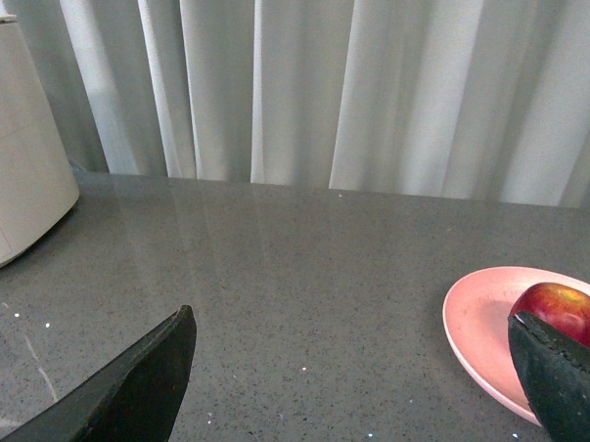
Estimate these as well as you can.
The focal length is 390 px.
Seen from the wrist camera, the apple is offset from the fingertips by 22 centimeters right.
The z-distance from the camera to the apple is 36 centimeters.
